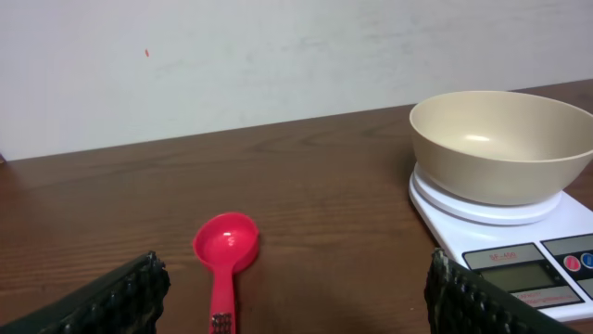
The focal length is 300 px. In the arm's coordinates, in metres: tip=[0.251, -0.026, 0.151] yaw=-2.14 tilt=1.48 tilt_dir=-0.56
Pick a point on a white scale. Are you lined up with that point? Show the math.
White scale: at (537, 246)
Spot straight below the gripper: below the image
Offset right in the image ≈ 0.197 m
Offset up in the image ≈ 0.127 m
Image right, in the arm's axes = (cos(yaw), sin(yaw)) = (cos(-2.14), sin(-2.14)) = (-0.539, -0.842)
Image up, in the arm's axes = (-sin(yaw), cos(yaw)) = (0.842, -0.539)
Move = offset right × image right + offset up × image up = 0.197 × (-0.539, -0.842) + 0.127 × (0.842, -0.539) = (0.001, -0.234) m
New position = tip + move = (0.251, -0.026) + (0.001, -0.234) = (0.252, -0.260) m
Length of the move = √(0.001² + (-0.234)²) = 0.234 m
Lined up (within 0.02 m)? 0.234 ≥ 0.02, so no
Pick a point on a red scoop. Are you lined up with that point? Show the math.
Red scoop: at (225, 255)
Spot straight below the gripper: below the image
Offset right in the image ≈ -0.094 m
Offset up in the image ≈ 0.154 m
Image right, in the arm's axes = (cos(yaw), sin(yaw)) = (cos(-2.14), sin(-2.14)) = (-0.539, -0.842)
Image up, in the arm's axes = (-sin(yaw), cos(yaw)) = (0.842, -0.539)
Move = offset right × image right + offset up × image up = -0.094 × (-0.539, -0.842) + 0.154 × (0.842, -0.539) = (0.180, -0.004) m
New position = tip + move = (0.251, -0.026) + (0.180, -0.004) = (0.431, -0.030) m
Length of the move = √(0.180² + (-0.004)²) = 0.180 m
Lined up (within 0.02 m)? 0.180 ≥ 0.02, so no
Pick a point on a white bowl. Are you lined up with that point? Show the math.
White bowl: at (501, 144)
Spot straight below the gripper: below the image
Offset right in the image ≈ 0.234 m
Offset up in the image ≈ 0.264 m
Image right, in the arm's axes = (cos(yaw), sin(yaw)) = (cos(-2.14), sin(-2.14)) = (-0.539, -0.842)
Image up, in the arm's axes = (-sin(yaw), cos(yaw)) = (0.842, -0.539)
Move = offset right × image right + offset up × image up = 0.234 × (-0.539, -0.842) + 0.264 × (0.842, -0.539) = (0.096, -0.339) m
New position = tip + move = (0.251, -0.026) + (0.096, -0.339) = (0.347, -0.365) m
Length of the move = √(0.096² + (-0.339)²) = 0.352 m
Lined up (within 0.02 m)? 0.352 ≥ 0.02, so no
